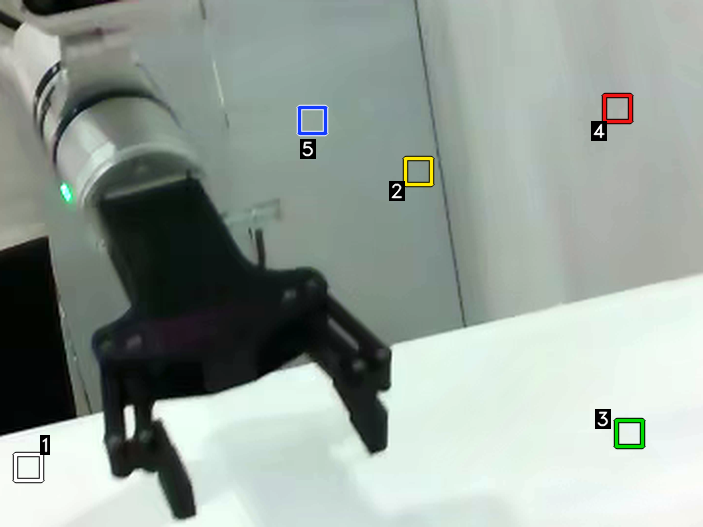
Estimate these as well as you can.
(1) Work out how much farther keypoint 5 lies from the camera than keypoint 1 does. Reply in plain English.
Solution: The difference in camera distance, keypoint 5 minus keypoint 1, is 4.0 feet.
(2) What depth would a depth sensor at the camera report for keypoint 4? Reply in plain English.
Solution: The camera's distance to keypoint 4 comes out to 4.0 feet.
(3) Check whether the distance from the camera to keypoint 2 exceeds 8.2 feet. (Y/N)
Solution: N
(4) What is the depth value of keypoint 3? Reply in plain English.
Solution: The distance between the lens and keypoint 3 is 2.2 feet.
